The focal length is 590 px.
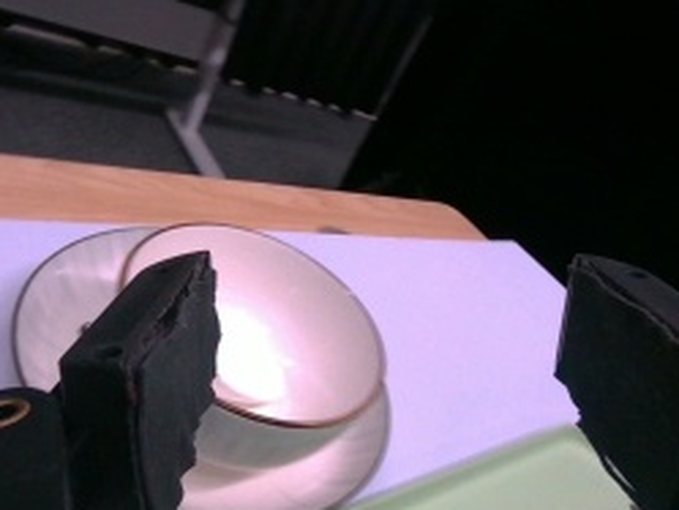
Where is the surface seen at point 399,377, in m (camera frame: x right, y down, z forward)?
(0.038, 0.079, 0.377)

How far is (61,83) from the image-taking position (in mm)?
1849

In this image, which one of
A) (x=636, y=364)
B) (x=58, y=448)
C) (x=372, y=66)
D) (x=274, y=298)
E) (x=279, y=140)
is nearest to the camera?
(x=58, y=448)

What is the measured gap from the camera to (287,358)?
0.894 feet

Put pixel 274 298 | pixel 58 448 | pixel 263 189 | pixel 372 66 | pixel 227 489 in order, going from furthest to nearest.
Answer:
pixel 372 66 > pixel 263 189 > pixel 274 298 > pixel 227 489 > pixel 58 448

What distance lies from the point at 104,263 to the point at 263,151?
6.138 feet

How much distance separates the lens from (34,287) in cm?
25.8

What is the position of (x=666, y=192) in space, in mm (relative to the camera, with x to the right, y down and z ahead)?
(630, -120, 1145)

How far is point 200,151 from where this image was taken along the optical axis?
1.844m

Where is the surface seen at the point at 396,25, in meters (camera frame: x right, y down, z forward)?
(0.242, -0.972, 2.550)

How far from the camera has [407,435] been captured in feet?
1.103

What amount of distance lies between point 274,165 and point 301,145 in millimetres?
286

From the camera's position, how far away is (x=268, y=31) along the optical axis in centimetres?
232.3

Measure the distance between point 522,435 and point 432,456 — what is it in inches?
3.62

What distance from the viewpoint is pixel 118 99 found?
194.0 centimetres

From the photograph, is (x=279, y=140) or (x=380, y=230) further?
(x=279, y=140)

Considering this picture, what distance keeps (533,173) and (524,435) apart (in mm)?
1091

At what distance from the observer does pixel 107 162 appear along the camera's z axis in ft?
5.330

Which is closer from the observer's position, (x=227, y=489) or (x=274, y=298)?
(x=227, y=489)

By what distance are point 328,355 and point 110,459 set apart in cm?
20.5

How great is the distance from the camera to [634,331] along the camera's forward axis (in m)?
0.082

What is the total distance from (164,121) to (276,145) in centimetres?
42.3

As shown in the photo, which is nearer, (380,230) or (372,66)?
(380,230)
